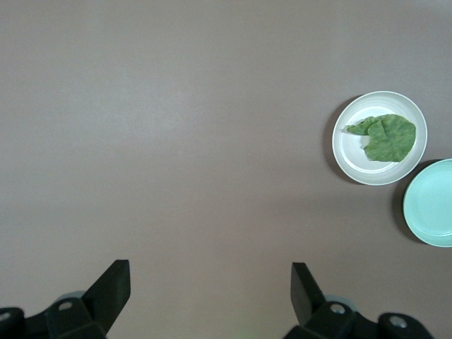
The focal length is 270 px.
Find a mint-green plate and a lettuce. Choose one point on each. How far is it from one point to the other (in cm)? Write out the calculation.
Mint-green plate: at (432, 205), depth ≈ 60.6 cm
Lettuce: at (385, 135), depth ≈ 57.6 cm
Difference across the image ≈ 19.5 cm
Depth difference = 60.6 - 57.6 = 3.0 cm
Total distance = √(difference across the image² + depth difference²) = √(19.5² + 3.0²) = 19.7 cm
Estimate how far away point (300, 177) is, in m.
0.613
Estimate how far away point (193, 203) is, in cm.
62.9
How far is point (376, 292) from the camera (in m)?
0.646
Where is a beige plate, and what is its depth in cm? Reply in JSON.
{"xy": [351, 157], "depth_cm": 59.3}
